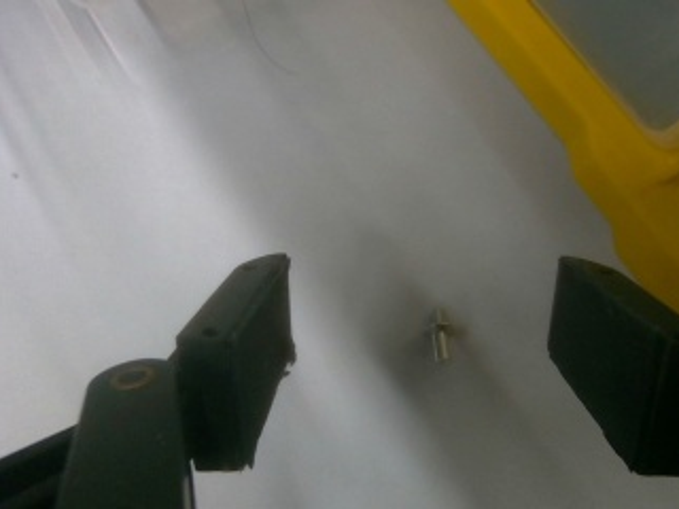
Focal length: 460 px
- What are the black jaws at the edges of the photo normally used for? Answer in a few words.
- Gripping and picking up objects
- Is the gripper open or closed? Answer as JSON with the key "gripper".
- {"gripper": "open"}
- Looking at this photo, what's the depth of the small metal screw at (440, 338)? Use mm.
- 132mm
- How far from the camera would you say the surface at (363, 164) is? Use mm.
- 145mm
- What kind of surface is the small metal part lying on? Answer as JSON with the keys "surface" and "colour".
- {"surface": "smooth flat surface", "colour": "white or light grey"}
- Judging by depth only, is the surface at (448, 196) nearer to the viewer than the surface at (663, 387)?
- no
